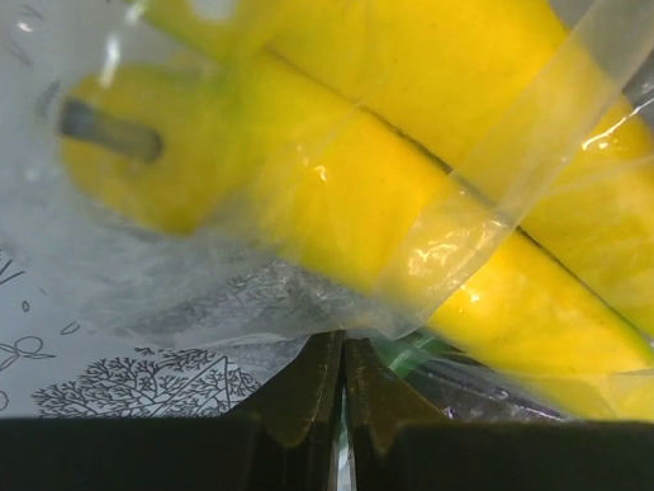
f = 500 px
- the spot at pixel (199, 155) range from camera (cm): 10.0
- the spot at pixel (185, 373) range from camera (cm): 14.8
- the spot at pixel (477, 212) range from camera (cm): 10.8
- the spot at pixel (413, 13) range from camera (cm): 8.9
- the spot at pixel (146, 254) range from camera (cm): 11.2
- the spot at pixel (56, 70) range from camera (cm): 9.4
